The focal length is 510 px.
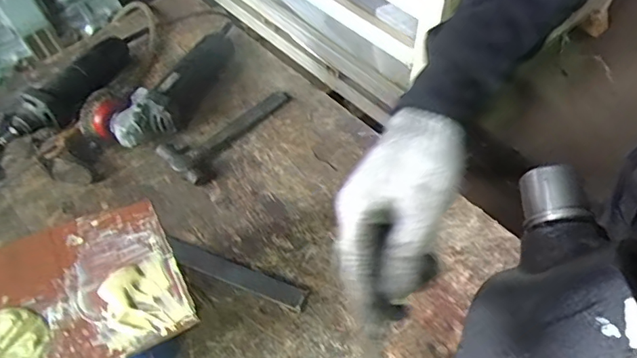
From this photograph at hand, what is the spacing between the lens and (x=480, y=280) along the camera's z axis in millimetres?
670

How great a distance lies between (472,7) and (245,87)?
62.1cm

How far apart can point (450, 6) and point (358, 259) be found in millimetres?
746

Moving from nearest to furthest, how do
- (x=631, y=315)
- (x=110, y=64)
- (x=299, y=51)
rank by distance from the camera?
(x=631, y=315) → (x=110, y=64) → (x=299, y=51)

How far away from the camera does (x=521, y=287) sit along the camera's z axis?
387 mm

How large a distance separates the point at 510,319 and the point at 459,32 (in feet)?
0.699

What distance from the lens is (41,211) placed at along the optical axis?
31.45 inches

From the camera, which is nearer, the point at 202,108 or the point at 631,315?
the point at 631,315

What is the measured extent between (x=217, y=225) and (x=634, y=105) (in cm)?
144.7

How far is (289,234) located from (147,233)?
0.232m

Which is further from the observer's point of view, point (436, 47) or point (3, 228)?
point (3, 228)

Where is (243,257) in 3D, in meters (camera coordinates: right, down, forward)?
(-0.105, 0.109, 0.712)

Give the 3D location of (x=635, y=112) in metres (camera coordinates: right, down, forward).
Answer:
(0.992, -0.209, 1.597)

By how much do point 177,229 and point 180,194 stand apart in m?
0.063

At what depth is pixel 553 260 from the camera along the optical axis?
0.379 m

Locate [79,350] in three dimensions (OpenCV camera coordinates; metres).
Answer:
(-0.220, 0.158, 0.470)

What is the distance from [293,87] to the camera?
0.905 meters

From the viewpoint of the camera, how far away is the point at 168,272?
51.5 centimetres

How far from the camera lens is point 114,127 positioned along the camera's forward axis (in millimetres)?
810

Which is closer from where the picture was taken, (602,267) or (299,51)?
(602,267)

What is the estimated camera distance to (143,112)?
2.688 feet

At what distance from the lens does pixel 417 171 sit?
32.0 centimetres

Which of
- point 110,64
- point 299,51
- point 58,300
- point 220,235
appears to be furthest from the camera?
point 299,51
